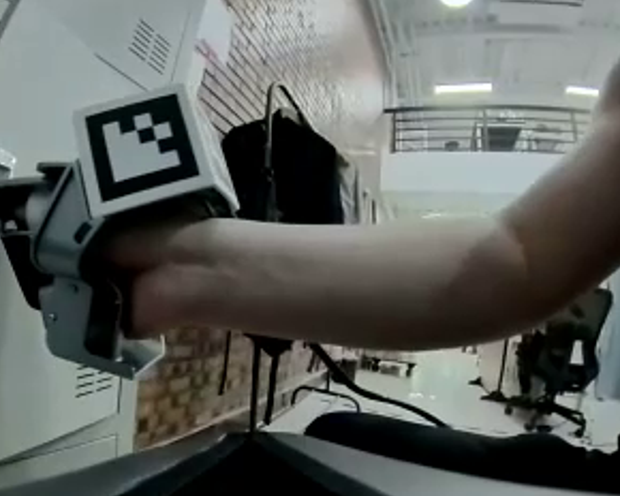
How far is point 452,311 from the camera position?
0.17 meters

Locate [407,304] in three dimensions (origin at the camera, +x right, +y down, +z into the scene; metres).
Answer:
(0.053, 0.030, 0.171)

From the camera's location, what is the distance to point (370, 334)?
0.574 ft

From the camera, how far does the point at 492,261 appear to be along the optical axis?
0.581ft

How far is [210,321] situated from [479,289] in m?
0.15

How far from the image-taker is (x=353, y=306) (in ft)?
0.55

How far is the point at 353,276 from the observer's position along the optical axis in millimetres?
167

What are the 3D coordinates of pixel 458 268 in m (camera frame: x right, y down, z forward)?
(0.083, 0.010, 0.176)

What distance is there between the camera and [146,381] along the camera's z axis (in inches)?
37.51

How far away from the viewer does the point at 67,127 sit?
240 mm

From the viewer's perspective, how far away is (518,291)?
17.9 centimetres

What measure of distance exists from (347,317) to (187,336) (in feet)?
3.78

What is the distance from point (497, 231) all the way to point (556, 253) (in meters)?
0.04

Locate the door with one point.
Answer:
[39,125]

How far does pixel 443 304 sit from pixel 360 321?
4.8cm
